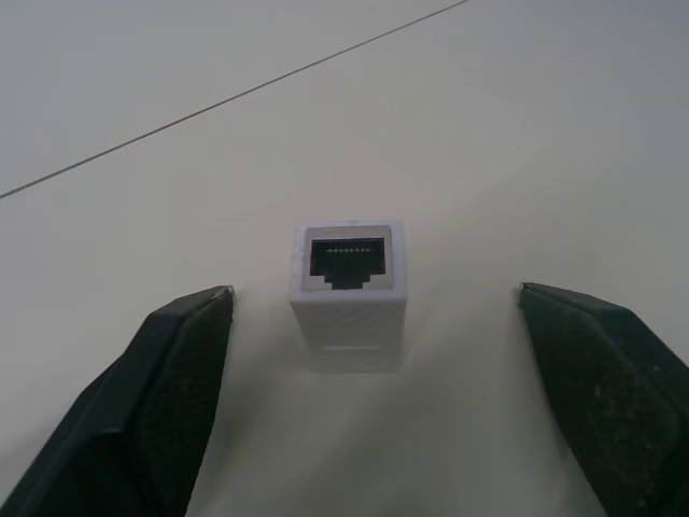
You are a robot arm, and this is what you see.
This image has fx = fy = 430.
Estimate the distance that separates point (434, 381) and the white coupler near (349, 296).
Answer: Roughly 32 millimetres.
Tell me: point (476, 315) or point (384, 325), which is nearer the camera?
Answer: Closer: point (384, 325)
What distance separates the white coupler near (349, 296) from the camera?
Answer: It's roughly 77 millimetres from the lens.
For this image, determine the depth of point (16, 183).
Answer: It's about 142 millimetres away.
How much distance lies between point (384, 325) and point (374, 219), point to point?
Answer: I get 44 millimetres.
